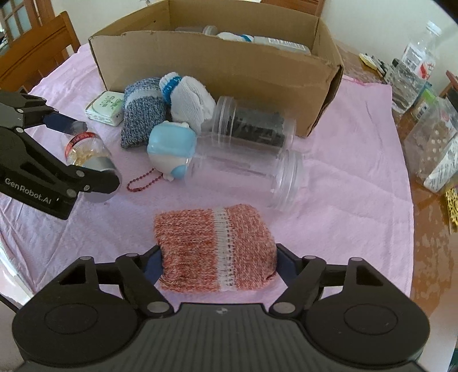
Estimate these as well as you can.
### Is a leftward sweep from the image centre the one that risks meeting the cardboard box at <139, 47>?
Yes

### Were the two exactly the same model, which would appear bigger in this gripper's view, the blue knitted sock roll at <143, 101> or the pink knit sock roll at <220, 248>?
The pink knit sock roll

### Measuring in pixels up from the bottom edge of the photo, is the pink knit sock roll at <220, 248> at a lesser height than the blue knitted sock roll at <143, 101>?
Yes

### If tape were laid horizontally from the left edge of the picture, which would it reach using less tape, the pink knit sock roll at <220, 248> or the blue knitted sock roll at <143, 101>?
The blue knitted sock roll

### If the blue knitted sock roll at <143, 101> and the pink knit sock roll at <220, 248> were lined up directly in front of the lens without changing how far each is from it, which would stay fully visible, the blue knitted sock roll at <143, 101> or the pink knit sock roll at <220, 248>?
The pink knit sock roll

